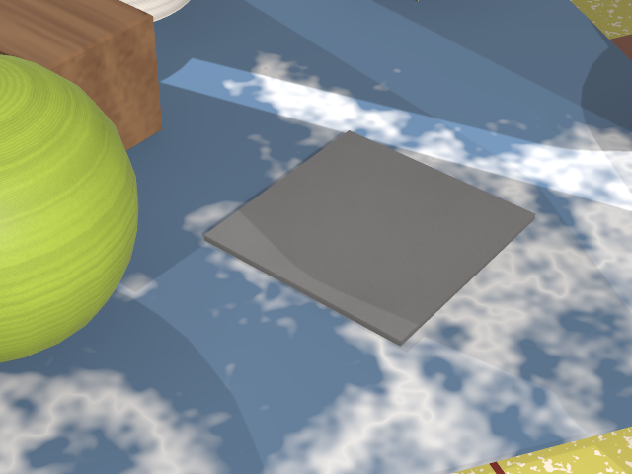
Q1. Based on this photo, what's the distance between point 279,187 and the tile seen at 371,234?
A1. About 3.5cm.

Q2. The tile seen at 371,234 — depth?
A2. About 35.2cm.

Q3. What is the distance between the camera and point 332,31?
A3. About 44.7cm.

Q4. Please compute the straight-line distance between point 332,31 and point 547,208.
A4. About 12.3cm.

